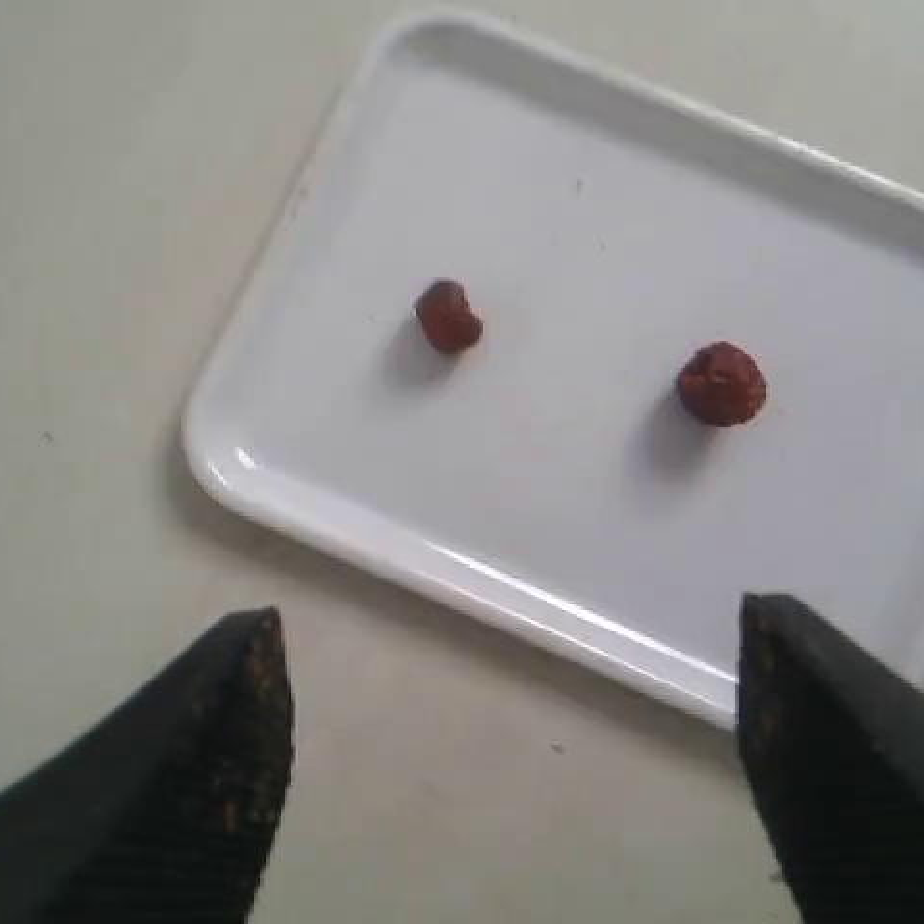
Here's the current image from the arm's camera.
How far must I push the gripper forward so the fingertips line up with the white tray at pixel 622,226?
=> about 23.6 cm
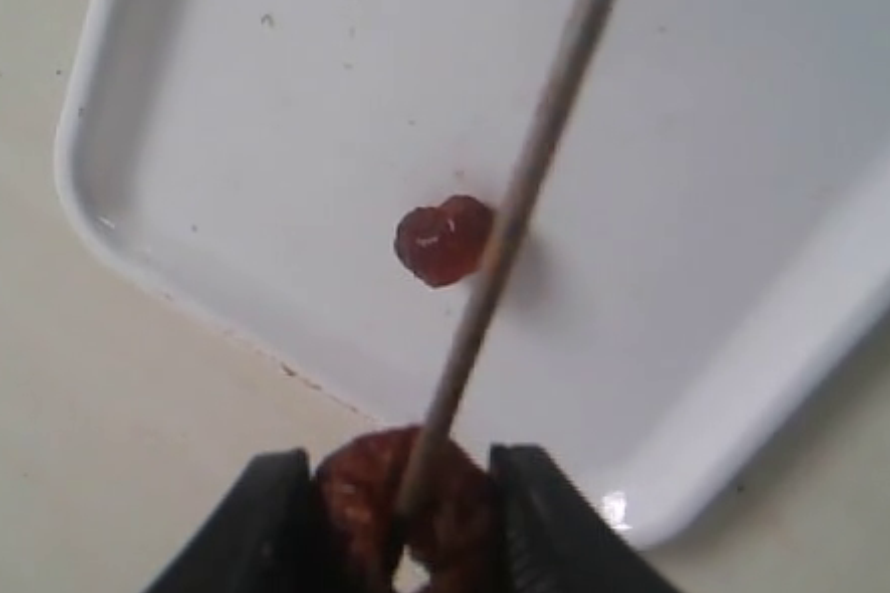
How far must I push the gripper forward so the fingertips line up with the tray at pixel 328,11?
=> about 13.8 cm
